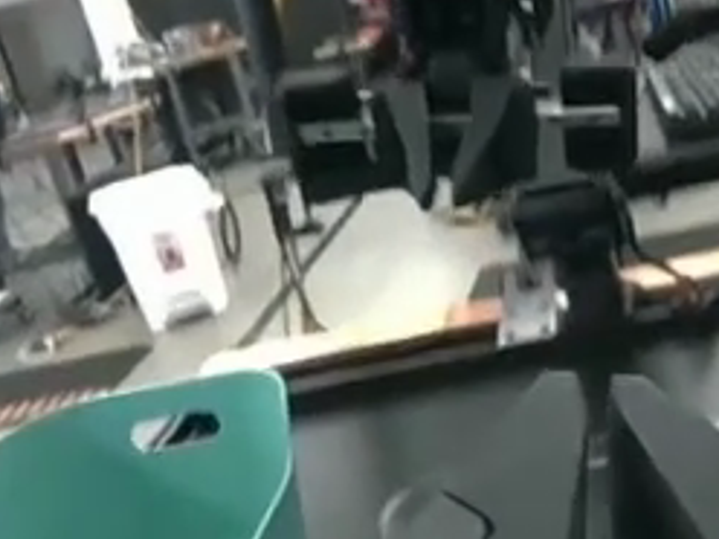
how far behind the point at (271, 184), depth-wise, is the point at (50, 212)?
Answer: 399 centimetres.
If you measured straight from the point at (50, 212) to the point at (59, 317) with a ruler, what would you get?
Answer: 88 centimetres.
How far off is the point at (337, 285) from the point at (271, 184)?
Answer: 261 centimetres.
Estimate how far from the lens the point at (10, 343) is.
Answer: 436 centimetres.
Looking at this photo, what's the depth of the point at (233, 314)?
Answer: 393 centimetres.
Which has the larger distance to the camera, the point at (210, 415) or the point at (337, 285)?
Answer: The point at (337, 285).
